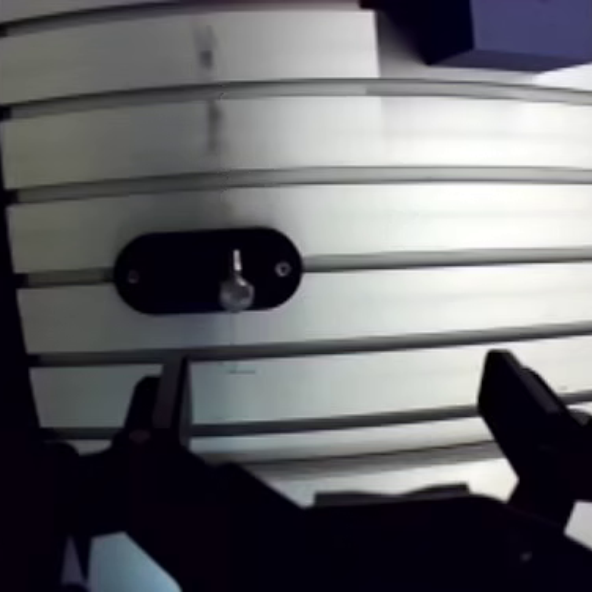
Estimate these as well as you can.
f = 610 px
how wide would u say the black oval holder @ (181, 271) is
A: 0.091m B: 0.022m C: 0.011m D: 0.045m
D
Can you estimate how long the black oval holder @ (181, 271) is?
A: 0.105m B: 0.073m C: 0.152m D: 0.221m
A
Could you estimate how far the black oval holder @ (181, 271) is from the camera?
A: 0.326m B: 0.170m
A
